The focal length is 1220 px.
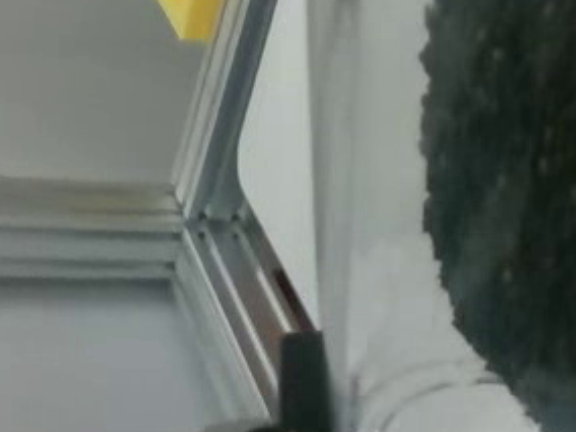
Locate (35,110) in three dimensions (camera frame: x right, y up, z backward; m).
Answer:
(-0.245, 0.103, -1.192)

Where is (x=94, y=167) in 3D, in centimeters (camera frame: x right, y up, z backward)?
(-18.0, 4.6, -114.3)

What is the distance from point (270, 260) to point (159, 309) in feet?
0.32

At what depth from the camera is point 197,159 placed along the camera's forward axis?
3.231 feet

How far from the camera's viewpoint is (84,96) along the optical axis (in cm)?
123.8

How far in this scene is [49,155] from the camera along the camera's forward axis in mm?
1140

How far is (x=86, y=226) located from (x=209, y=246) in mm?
99

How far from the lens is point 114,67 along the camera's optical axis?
1.30 metres

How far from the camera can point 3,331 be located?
0.91 meters

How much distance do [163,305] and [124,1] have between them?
563 millimetres

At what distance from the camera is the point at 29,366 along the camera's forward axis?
35.04 inches

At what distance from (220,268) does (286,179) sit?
242 mm

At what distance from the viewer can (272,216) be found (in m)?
0.76

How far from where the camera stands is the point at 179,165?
101.8 centimetres

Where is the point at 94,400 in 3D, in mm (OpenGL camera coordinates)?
(-138, -131, -881)

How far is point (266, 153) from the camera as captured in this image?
30.31 inches
